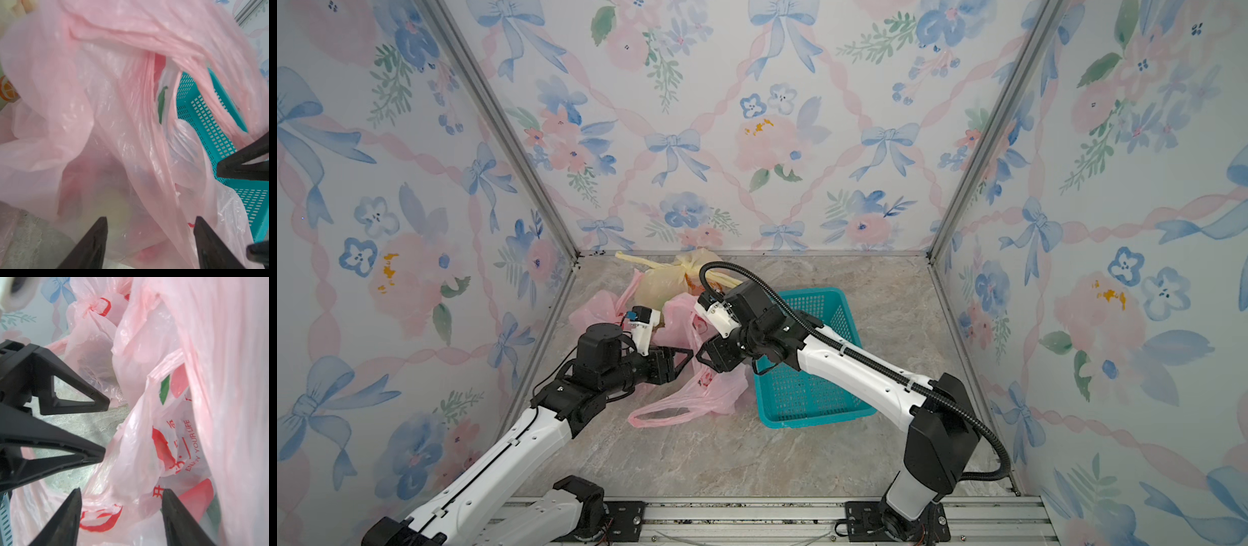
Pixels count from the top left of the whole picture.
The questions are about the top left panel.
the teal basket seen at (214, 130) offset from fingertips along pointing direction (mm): 344
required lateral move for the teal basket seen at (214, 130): right
